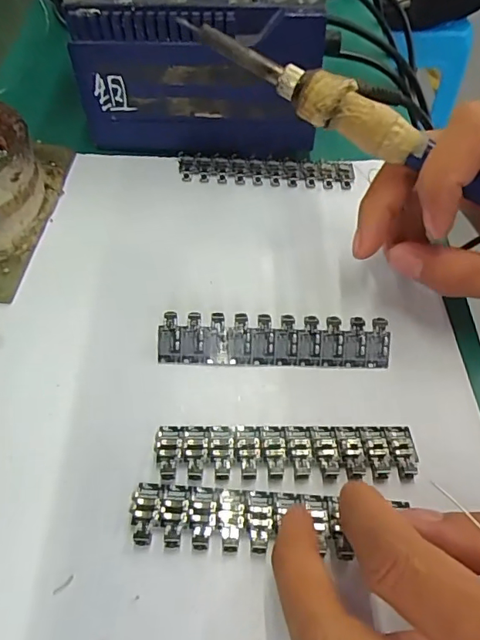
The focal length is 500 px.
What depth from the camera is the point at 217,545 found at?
0.626ft

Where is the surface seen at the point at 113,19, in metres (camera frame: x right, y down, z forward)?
(-0.066, -0.157, 0.260)

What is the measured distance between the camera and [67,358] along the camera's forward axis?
0.23 meters

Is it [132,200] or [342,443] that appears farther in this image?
[132,200]

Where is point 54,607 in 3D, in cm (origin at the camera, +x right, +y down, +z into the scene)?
(-6.6, 10.2, 17.7)

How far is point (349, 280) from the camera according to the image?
271 mm

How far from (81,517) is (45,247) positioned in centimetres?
14.4

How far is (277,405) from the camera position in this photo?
22.6 centimetres

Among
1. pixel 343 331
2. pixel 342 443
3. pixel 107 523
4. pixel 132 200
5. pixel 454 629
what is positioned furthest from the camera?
pixel 132 200

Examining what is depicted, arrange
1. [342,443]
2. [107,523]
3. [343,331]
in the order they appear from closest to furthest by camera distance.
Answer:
[107,523] → [342,443] → [343,331]

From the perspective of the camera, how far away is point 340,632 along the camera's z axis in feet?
0.43

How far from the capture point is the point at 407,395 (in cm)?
23.2

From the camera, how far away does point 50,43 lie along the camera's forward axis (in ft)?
1.19

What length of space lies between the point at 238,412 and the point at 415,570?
10.7 cm

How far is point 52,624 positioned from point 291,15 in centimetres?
28.8

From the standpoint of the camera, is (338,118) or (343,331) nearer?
(338,118)

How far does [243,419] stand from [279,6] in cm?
21.0

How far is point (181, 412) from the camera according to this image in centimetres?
22.2

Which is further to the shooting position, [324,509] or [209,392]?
[209,392]

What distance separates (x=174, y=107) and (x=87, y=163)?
0.218ft

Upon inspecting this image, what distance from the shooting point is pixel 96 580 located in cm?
18.3

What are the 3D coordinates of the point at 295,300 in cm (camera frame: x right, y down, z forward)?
(2.9, -1.0, 26.5)

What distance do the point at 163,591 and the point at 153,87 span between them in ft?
0.84
